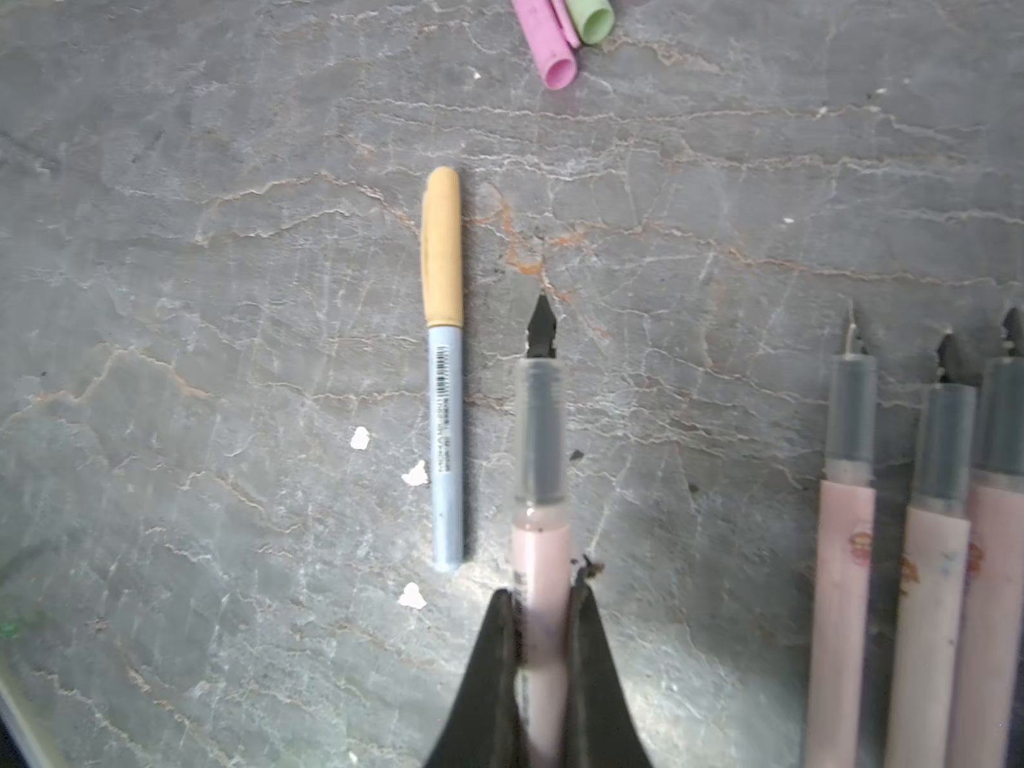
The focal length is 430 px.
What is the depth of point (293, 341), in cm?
19.5
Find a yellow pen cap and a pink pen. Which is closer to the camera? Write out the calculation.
Yellow pen cap: at (441, 201), depth ≈ 16.6 cm
Pink pen: at (846, 494), depth ≈ 11.4 cm
Comparison: 11.4 < 16.6
Closer to the camera: pink pen
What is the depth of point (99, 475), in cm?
22.7
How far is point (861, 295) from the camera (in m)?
0.127
